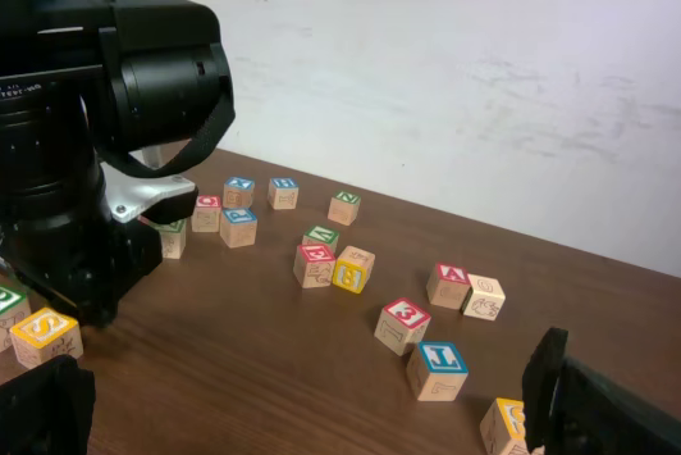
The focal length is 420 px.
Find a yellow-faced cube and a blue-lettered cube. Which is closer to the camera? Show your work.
Yellow-faced cube: at (45, 333), depth: about 27.8 cm
Blue-lettered cube: at (238, 223), depth: about 43.5 cm
Compare the depths: 27.8 < 43.5
Closer to the camera: yellow-faced cube
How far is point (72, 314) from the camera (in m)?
0.24
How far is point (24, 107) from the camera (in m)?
0.17
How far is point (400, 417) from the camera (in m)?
0.29
